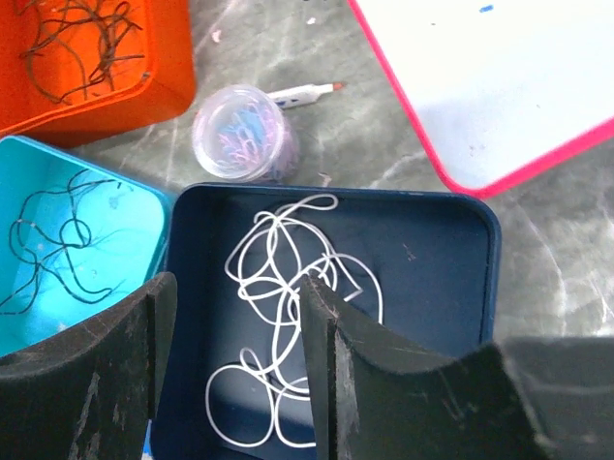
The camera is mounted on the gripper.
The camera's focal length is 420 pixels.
right or left: which way should the marker located at (298, 96) be moved, in this photo, to come into line with the gripper?
a: left
b: right
a
Taking the orange tray located at (150, 97) as the fixed target, in which direction, right or left, must the dark navy rectangular plastic tray located at (424, 236) travel within the frame?
a: right
b: left
b
Does the gripper undershoot the orange tray located at (150, 97) with its fingertips when it advances 0.3m in its pointing direction?
a: Yes
b: No
b
The marker located at (298, 96) stays put; if you carried the turquoise plastic tray located at (124, 212) there, would you move it right or left across the image?
a: right
b: left
a
Which is it in the photo: is the turquoise plastic tray located at (124, 212) up or down from the orange tray located at (150, 97)?
a: up
b: down
b
in the photo, does the marker located at (298, 96) have to go down or up to get to the turquoise plastic tray located at (124, 212)?
a: up
b: down
b
In the frame, which way do you look from the dark navy rectangular plastic tray located at (424, 236) to find the orange tray located at (150, 97): down or up?
a: down
b: up
b
